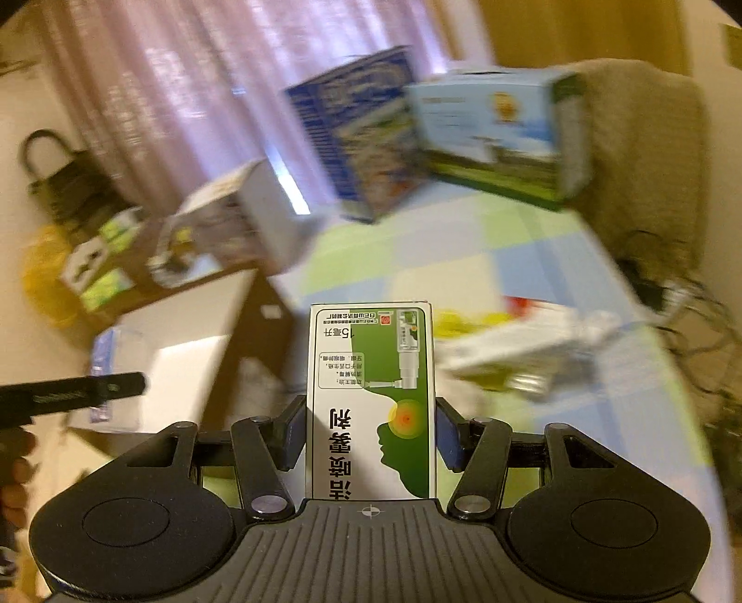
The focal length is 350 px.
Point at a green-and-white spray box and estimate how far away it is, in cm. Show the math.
Pixel: (369, 381)
Edges: (307, 401), (434, 400)
Span in pixels = √((434 - 307)² + (401 - 400)²) = 127 px
Actual span ≈ 4.8 cm
Depth = focal length × actual span / span in pixels = 350 × 4.8 / 127 = 13.2 cm
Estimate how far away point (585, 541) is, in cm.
4.1
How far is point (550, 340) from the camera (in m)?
0.239
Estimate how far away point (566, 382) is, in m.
0.293
